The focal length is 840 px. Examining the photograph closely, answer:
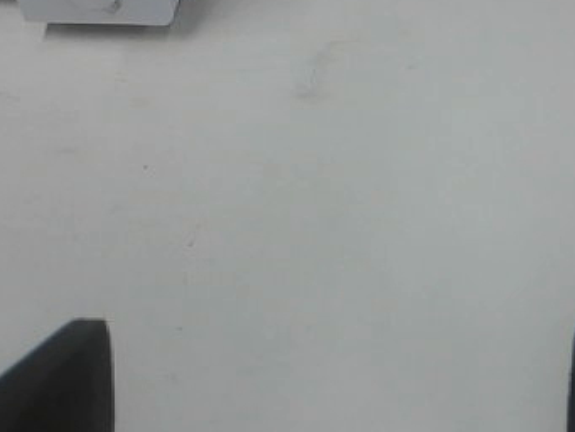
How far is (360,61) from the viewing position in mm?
514

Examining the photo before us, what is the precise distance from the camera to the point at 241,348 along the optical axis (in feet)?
1.301

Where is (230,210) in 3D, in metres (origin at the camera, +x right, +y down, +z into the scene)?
(-0.030, -0.003, 0.447)

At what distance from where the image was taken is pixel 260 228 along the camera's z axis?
439 millimetres

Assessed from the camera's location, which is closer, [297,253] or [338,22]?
[297,253]

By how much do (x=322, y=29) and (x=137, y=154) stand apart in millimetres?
148

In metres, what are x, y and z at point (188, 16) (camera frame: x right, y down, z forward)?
(-0.065, -0.131, 0.549)

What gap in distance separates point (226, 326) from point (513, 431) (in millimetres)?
138

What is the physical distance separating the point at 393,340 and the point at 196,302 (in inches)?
3.80

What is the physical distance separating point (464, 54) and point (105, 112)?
0.220 meters

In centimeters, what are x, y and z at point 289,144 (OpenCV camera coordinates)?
(0.1, -4.0, 47.4)

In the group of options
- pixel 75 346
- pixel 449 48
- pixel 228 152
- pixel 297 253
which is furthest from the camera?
pixel 449 48

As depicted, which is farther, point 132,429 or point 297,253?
point 297,253

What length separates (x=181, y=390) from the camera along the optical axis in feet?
1.265

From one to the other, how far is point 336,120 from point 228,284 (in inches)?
4.88

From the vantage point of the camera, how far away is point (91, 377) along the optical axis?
0.361 ft

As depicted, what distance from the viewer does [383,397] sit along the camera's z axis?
1.234 feet

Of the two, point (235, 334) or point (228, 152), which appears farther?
point (228, 152)

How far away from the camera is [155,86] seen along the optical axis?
1.669 ft

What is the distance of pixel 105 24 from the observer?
548mm

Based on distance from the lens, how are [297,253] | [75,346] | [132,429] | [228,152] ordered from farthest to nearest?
[228,152] > [297,253] > [132,429] > [75,346]

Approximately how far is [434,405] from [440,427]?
10mm

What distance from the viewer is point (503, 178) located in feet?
1.476
